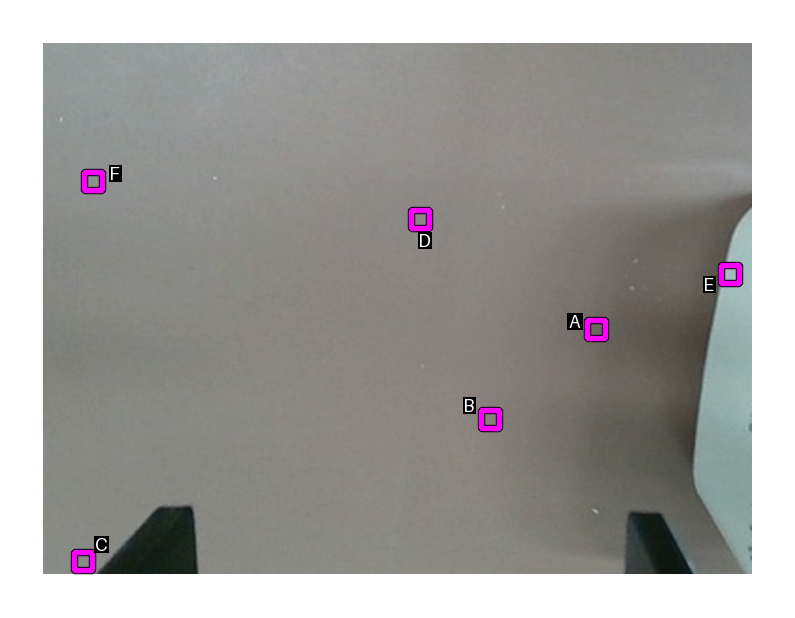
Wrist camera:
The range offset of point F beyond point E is 7.6cm.
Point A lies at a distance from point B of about 10.5cm.
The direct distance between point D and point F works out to 24.4cm.
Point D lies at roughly 53.1cm from the camera.
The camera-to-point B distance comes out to 55.7cm.
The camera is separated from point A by 53.2cm.
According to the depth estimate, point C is 62.3cm from the camera.
